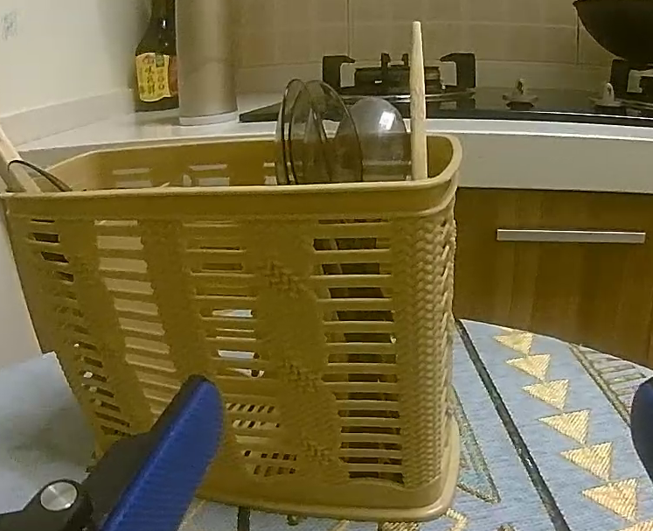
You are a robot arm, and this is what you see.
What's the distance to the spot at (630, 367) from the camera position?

27.4 centimeters

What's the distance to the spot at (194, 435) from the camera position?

10.0 centimeters

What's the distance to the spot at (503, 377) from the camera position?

28.9 centimeters

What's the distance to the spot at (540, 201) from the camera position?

45.5 centimeters

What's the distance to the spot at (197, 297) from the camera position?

18.3 centimeters

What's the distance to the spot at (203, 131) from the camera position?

54.8 centimeters

